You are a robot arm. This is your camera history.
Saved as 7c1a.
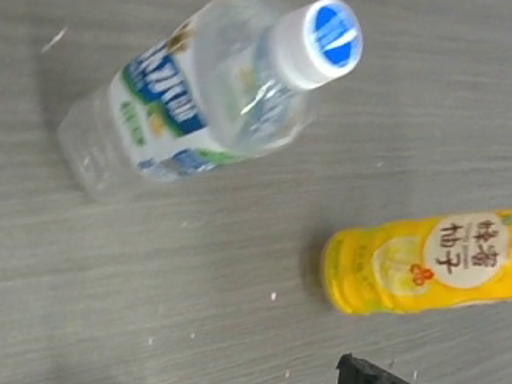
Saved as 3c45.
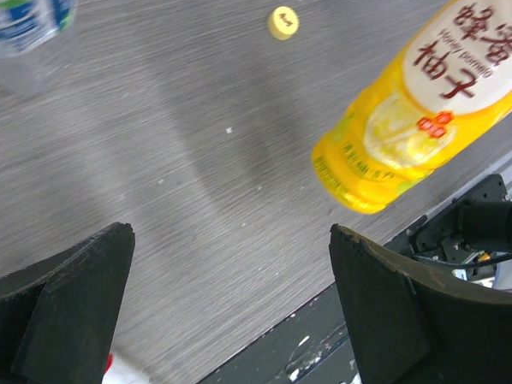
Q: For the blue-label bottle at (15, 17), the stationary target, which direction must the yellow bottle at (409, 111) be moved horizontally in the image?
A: left
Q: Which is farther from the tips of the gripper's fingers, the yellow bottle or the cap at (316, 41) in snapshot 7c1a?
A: yellow bottle
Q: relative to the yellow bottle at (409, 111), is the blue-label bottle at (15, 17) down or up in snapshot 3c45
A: up
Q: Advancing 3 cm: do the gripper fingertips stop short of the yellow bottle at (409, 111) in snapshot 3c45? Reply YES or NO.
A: YES
